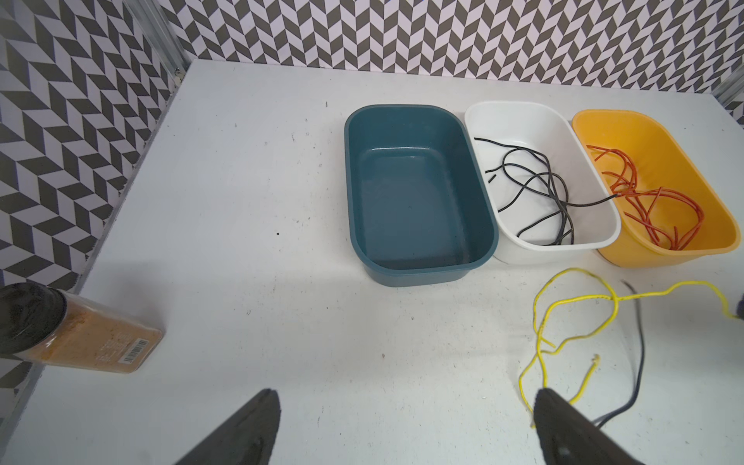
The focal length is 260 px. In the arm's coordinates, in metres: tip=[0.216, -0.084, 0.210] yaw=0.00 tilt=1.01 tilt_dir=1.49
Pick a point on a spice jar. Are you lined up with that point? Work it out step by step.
Spice jar: pixel (92, 342)
Where the gripper would land if it went straight down: (369, 413)
Offset right in the picture ≈ -0.229 m
Offset up in the picture ≈ 0.047 m
Picture right, in the arm's axes = (cos(yaw), sin(yaw)) = (cos(0.00), sin(0.00)) = (1.000, 0.000)
Picture up, in the arm's axes = (-sin(yaw), cos(yaw)) = (0.000, 1.000)
Move = offset right × picture right + offset up × picture up = -0.229 × (1.000, 0.000) + 0.047 × (0.000, 1.000) = (-0.229, 0.047) m
New position = tip + move = (0.216, -0.084) + (-0.229, 0.047) = (-0.013, -0.037) m
Length of the move = √((-0.229)² + 0.047²) = 0.234 m
Lined up (within 0.02 m)? 0.234 ≥ 0.02, so no
